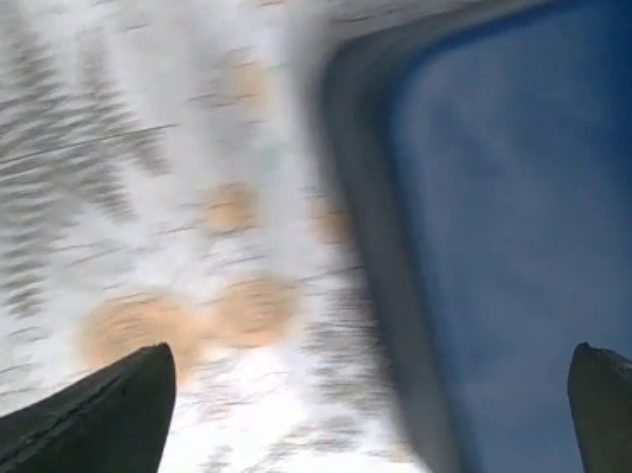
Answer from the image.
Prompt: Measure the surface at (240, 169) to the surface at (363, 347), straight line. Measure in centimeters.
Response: Around 9 cm.

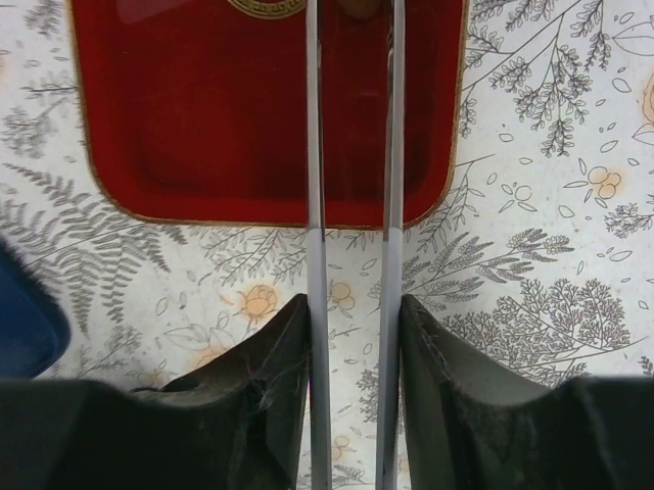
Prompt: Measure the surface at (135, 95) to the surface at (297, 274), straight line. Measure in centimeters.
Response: Around 12 cm.

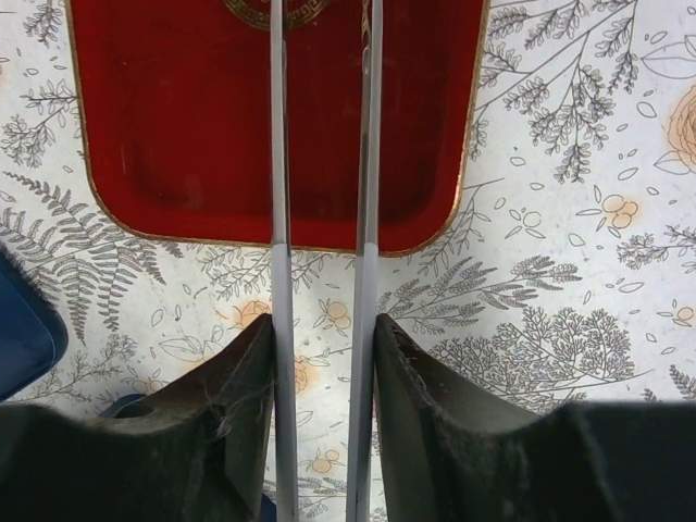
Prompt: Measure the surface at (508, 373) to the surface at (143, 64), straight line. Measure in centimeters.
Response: Around 24 cm.

